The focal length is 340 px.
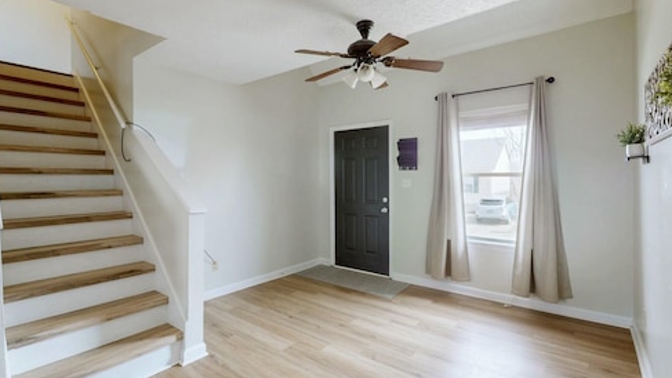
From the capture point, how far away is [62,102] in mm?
3861

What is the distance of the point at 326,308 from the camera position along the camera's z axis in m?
3.54

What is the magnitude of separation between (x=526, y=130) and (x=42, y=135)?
4.89 meters

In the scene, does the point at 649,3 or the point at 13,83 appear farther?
the point at 13,83

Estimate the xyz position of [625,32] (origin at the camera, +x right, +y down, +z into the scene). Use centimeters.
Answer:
(251, -136, 298)

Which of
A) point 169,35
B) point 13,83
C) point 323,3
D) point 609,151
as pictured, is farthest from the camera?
point 13,83

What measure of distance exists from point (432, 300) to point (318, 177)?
2.38 m

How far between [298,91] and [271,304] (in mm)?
2896

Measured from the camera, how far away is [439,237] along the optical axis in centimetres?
394

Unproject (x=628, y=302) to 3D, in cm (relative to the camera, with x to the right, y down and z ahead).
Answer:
(255, 99, 308)

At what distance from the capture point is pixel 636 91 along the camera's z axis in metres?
2.85

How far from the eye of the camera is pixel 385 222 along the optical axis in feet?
14.9

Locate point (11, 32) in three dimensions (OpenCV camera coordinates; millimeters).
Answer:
(-4374, -2111, 4355)

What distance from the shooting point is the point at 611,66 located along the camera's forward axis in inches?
120

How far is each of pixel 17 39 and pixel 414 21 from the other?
5.33 meters

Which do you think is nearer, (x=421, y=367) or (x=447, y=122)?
(x=421, y=367)

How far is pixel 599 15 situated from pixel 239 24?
124 inches

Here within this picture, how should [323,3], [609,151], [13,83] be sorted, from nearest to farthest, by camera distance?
1. [323,3]
2. [609,151]
3. [13,83]

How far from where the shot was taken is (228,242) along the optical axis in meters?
3.95

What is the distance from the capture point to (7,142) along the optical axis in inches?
123

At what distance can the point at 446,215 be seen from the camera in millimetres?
3861

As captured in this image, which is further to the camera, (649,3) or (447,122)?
(447,122)

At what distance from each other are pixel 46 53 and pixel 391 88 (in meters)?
4.84
